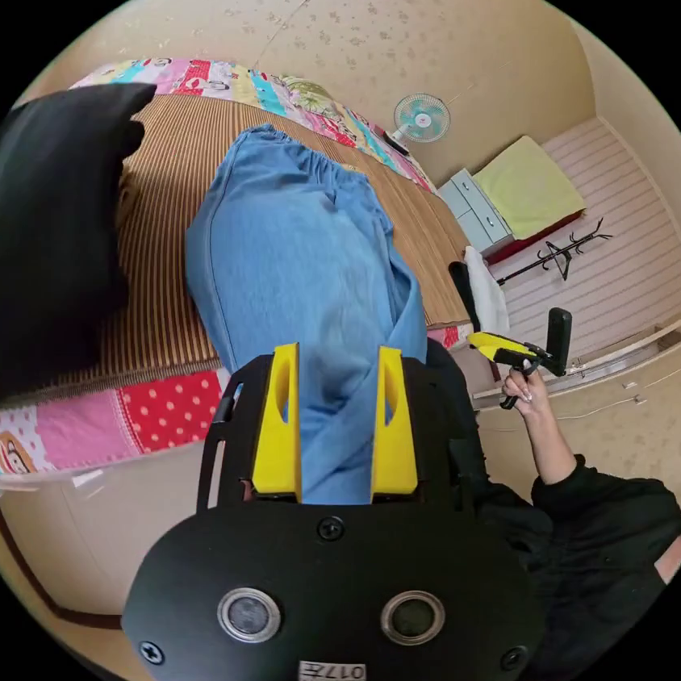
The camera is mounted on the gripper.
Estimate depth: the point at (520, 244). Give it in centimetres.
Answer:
200.0 cm
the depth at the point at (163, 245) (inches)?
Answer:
10.0 in
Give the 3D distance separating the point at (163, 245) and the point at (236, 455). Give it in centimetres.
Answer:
34.1 cm
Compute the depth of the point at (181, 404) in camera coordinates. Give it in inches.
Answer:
8.7 in
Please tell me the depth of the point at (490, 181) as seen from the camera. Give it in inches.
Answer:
74.1 in
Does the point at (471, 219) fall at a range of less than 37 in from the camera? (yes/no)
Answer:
No
